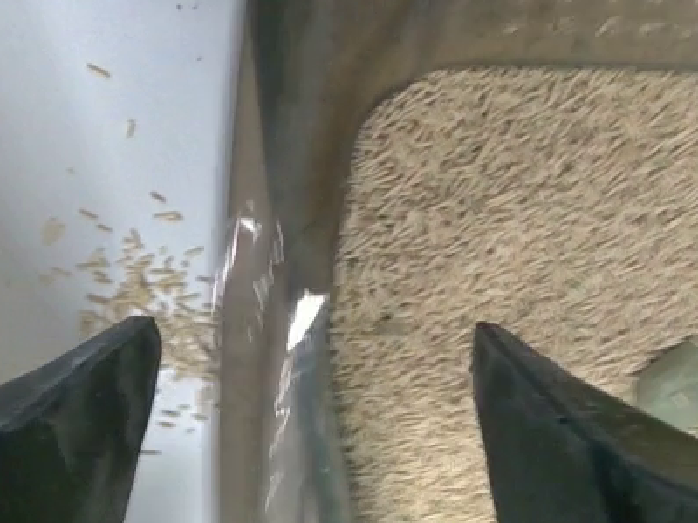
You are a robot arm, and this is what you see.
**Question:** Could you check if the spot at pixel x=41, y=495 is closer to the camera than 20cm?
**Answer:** Yep.

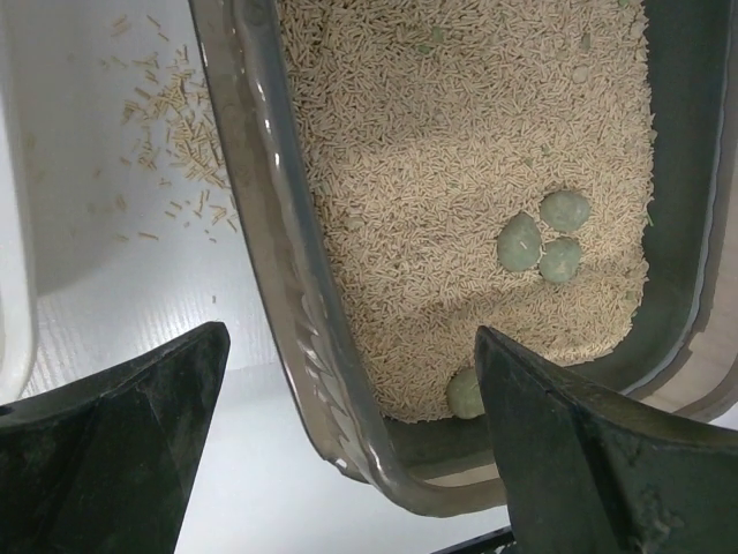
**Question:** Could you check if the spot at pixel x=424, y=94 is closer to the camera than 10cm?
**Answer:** Nope.

